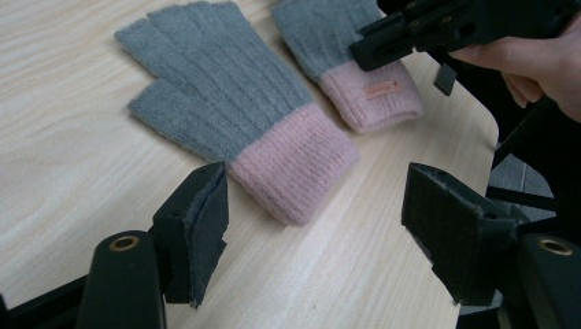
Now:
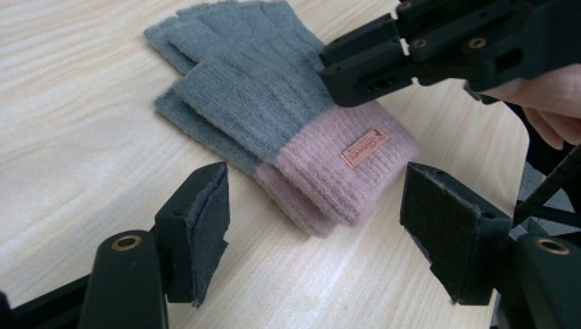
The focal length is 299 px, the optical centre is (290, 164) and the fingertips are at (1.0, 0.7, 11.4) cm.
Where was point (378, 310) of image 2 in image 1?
[347, 308]
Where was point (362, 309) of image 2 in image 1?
[331, 307]
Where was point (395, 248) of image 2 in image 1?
[365, 245]
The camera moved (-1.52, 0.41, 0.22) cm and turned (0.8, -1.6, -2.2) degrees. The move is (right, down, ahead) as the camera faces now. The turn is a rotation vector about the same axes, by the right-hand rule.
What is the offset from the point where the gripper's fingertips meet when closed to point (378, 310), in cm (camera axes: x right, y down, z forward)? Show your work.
In image 1: (347, 308)
Lens distortion: small
Corrected for the turn = (347, 308) rotated by (-0.8, 1.6, 2.2) degrees = (350, 316)
Parallax in x = 350 − 378 = -28 px
Pixels from centre = 350 − 290 = 60 px
Depth = (focal length × move right − pixels from centre × move ahead) ÷ parallax = (299 × (-1.52) − 60 × 0.22) ÷ (-28) = (-454.48 − 13.2) ÷ (-28) = -467.68 ÷ (-28) = 16.7 cm
Right of the camera = (x − centre x) × depth ÷ focal length = (378 − 290) × 16.7 ÷ 299 = 4.9 cm
Down from the camera = (y − centre y) × depth ÷ focal length = (310 − 164) × 16.7 ÷ 299 = 8.2 cm
Offset = (right, down, depth) − fingertips = (4.9, 8.2, 16.7) − (1.0, 0.7, 11.4) = (3.9, 7.5, 5.3) cm
Would closing now pinch that exact spot? no
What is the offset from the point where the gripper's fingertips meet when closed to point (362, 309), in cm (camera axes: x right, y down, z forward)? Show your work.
In image 1: (331, 307)
Lens distortion: small
Corrected for the turn = (331, 307) rotated by (-0.8, 1.6, 2.2) degrees = (334, 314)
Parallax in x = 334 − 362 = -28 px
Pixels from centre = 334 − 290 = 44 px
Depth = (focal length × move right − pixels from centre × move ahead) ÷ parallax = (299 × (-1.52) − 44 × 0.22) ÷ (-28) = (-454.48 − 9.68) ÷ (-28) = -464.16 ÷ (-28) = 16.6 cm
Right of the camera = (x − centre x) × depth ÷ focal length = (362 − 290) × 16.6 ÷ 299 = 4.0 cm
Down from the camera = (y − centre y) × depth ÷ focal length = (309 − 164) × 16.6 ÷ 299 = 8.1 cm
Offset = (right, down, depth) − fingertips = (4.0, 8.1, 16.6) − (1.0, 0.7, 11.4) = (3.0, 7.4, 5.2) cm
Would closing now pinch that exact spot? no
